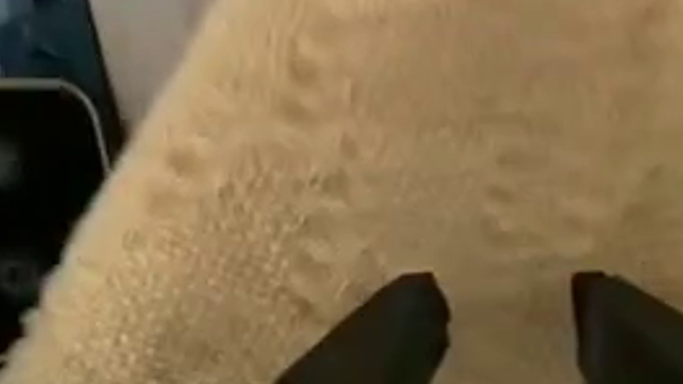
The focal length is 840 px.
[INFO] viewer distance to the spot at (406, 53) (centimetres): 12.5
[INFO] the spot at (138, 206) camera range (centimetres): 13.3
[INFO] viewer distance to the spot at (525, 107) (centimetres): 12.3
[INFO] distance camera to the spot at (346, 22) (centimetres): 12.5
